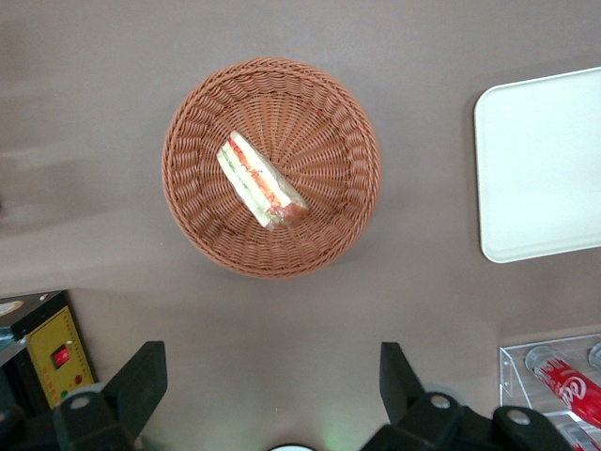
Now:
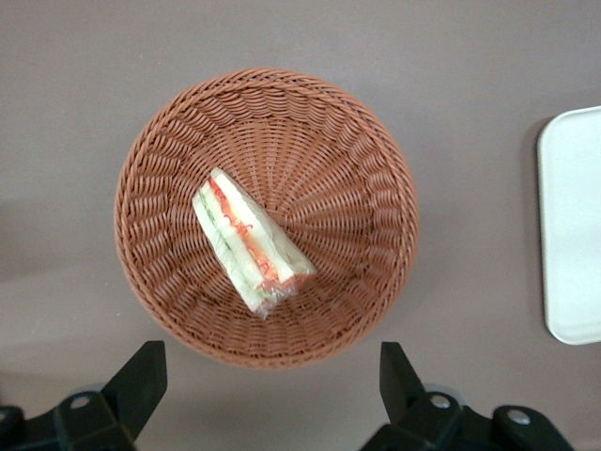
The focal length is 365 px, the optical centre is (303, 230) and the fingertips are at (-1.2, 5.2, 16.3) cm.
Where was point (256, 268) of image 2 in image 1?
[265, 199]
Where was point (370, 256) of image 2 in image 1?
[348, 196]
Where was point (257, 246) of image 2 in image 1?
[266, 184]
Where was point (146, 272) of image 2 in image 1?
[184, 208]
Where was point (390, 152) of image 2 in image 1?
[359, 118]
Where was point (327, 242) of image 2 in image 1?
[316, 186]
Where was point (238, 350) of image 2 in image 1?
[252, 265]
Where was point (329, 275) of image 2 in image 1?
[317, 211]
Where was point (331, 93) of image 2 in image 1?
[317, 75]
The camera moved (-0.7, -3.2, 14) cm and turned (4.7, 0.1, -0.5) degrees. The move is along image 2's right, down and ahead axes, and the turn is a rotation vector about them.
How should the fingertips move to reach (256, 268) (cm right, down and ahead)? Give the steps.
Match in image 1: (265, 199)
Lens distortion: small
Corrected for the turn = (265, 199) rotated by (-4.7, -0.1, 0.5) degrees = (265, 229)
Shift in y = 229 - 268 = -39 px
Pixels from centre = 229 - 230 = -1 px
Depth = (focal length * move down - pixels from centre * move ahead) / shift = (365 * (-3.2) - (-1) * 14) / (-39) = (-1168 - (-14)) / (-39) = -1154 / (-39) = 29.6 cm
Right of the camera = (x - centre x) * depth / focal length = (256 - 303) * 29.6 / 365 = -3.8 cm
Down from the camera = (y - centre y) * depth / focal length = (268 - 230) * 29.6 / 365 = 3.1 cm
From the fingertips = (right, down, depth) - fingertips = (-3.8, 3.1, 29.6) - (-1.2, 5.2, 16.3) = (-2.6, -2.1, 13.3) cm
Between the fingers? no
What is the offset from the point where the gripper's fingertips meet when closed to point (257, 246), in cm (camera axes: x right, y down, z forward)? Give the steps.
Match in image 1: (266, 184)
Lens distortion: small
Corrected for the turn = (266, 184) rotated by (-4.7, -0.1, 0.5) degrees = (266, 214)
Shift in y = 214 - 246 = -32 px
Pixels from centre = 214 - 230 = -16 px
Depth = (focal length * move down - pixels from centre * move ahead) / shift = (365 * (-3.2) - (-16) * 14) / (-32) = (-1168 - (-224)) / (-32) = -944 / (-32) = 29.5 cm
Right of the camera = (x - centre x) * depth / focal length = (257 - 303) * 29.5 / 365 = -3.7 cm
Down from the camera = (y - centre y) * depth / focal length = (246 - 230) * 29.5 / 365 = 1.3 cm
From the fingertips = (right, down, depth) - fingertips = (-3.7, 1.3, 29.5) - (-1.2, 5.2, 16.3) = (-2.5, -3.9, 13.2) cm
Between the fingers? no
